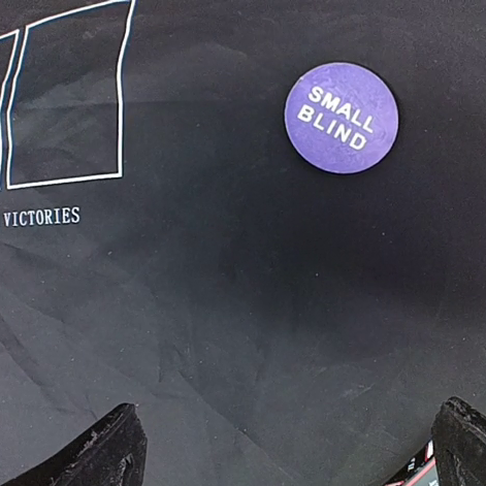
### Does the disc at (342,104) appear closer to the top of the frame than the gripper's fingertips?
yes

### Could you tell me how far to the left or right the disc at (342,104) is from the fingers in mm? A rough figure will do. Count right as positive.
22

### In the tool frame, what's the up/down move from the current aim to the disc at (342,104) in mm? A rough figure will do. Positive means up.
82

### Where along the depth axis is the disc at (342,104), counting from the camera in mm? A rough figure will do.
135

